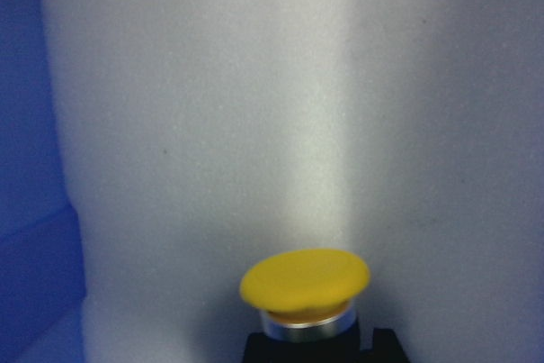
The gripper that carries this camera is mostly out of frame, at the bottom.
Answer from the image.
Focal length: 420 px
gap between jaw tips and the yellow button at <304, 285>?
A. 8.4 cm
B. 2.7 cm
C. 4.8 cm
C
